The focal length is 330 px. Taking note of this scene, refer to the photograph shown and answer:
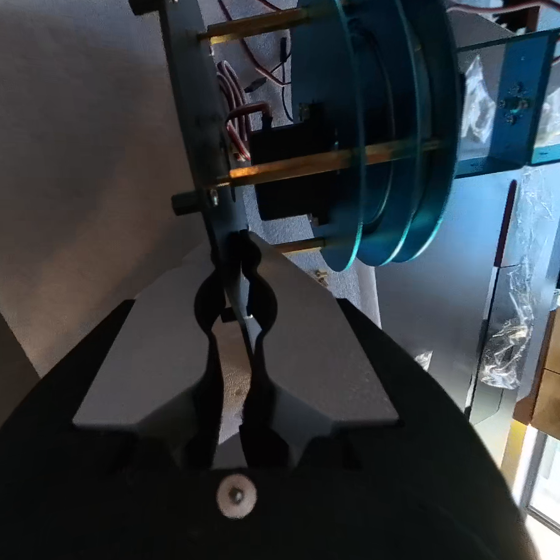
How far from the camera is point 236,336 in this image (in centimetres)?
25.9

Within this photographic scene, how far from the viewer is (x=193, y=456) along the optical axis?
25.4 cm

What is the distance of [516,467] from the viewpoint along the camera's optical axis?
328.1 cm

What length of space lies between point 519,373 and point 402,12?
68.5cm

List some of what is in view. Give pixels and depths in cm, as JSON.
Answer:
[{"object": "black plate", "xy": [188, 89], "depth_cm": 8.7}]

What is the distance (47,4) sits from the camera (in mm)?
146

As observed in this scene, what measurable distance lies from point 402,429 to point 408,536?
0.020m

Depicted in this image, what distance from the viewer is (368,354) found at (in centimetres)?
8.2

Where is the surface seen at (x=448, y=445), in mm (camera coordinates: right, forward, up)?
(30, 66, -30)

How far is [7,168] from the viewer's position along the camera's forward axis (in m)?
0.153

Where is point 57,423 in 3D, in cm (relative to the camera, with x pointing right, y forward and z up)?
(-4.3, 6.1, -2.7)

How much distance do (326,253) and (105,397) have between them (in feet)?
0.386

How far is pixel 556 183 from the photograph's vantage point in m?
0.518

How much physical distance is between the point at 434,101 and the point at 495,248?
434 millimetres

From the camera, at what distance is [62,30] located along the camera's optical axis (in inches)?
5.99

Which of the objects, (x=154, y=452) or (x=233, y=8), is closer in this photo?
(x=154, y=452)

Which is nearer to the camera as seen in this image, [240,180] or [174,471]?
[174,471]
